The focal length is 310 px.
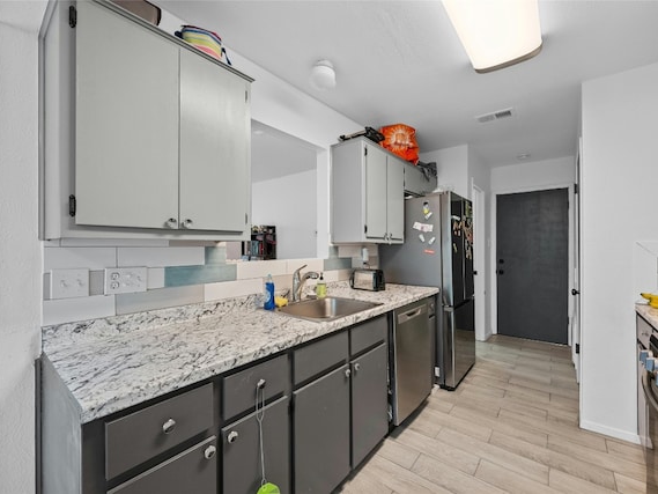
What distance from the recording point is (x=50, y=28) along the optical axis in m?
1.09

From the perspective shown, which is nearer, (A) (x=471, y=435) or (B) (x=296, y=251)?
(A) (x=471, y=435)

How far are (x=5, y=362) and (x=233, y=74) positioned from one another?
150cm

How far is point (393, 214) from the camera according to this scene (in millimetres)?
2829

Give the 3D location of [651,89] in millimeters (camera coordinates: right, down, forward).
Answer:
(2139, -1043, 2043)

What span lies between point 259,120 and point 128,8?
0.91m

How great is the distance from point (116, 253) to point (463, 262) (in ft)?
9.04

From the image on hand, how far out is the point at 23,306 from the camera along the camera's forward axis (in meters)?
1.14

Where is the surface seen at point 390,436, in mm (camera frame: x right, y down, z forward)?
(422, 1304, 2110)

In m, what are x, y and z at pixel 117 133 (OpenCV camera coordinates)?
(-0.78, -0.42, 1.12)

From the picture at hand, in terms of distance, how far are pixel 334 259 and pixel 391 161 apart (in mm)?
1057

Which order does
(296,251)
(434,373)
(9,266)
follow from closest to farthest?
(9,266)
(434,373)
(296,251)

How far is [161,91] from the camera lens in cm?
124

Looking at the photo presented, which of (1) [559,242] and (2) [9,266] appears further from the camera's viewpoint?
(1) [559,242]

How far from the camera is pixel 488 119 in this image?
293 centimetres

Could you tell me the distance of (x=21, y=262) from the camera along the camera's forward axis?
1.15 m

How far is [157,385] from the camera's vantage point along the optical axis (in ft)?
2.83

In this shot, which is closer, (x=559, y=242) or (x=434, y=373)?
(x=434, y=373)

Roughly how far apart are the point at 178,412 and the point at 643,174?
2952 millimetres

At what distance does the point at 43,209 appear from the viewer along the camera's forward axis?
115 centimetres

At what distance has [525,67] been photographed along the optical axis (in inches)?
82.6

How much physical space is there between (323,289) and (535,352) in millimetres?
3138

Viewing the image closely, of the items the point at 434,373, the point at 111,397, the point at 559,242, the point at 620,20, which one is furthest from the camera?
the point at 559,242
